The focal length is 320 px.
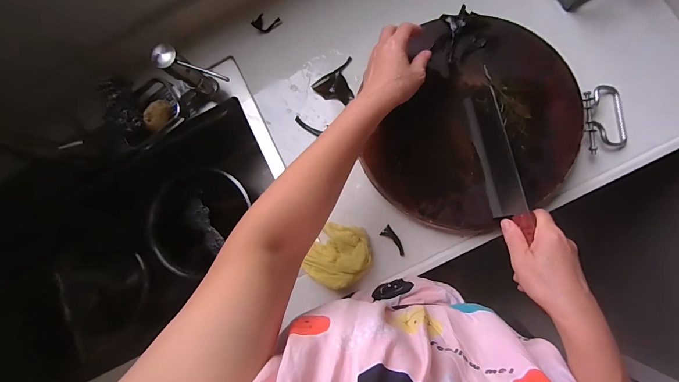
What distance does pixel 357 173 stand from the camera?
517 mm

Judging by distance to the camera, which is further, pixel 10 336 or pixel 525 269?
pixel 10 336

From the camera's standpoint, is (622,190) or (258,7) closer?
(258,7)

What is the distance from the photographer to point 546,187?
43.1 centimetres

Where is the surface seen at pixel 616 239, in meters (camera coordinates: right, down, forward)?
(0.680, 0.119, 0.795)

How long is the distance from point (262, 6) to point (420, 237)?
0.491 meters

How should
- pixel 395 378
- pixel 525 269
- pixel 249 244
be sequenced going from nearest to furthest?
pixel 395 378 → pixel 249 244 → pixel 525 269

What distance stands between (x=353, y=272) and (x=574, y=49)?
48.3 cm

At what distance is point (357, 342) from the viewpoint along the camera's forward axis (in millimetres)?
249

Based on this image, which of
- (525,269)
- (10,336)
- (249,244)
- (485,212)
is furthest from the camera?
(10,336)

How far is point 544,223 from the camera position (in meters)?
0.353

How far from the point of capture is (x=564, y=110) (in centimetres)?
44.2

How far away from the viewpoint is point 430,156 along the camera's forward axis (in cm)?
46.5

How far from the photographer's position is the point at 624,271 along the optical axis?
0.822 metres

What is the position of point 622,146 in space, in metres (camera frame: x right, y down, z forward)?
(0.411, -0.065, 0.471)

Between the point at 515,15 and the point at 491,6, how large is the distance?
4.2cm

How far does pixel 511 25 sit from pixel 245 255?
0.467 m

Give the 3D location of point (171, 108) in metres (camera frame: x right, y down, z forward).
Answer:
(-0.274, -0.135, 0.527)

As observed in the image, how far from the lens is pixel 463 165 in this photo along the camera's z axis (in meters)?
0.453

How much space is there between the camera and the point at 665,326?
31.07 inches

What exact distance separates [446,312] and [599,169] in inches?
13.04

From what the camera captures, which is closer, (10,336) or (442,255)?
(442,255)

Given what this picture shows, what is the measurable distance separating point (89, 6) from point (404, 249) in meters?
0.906
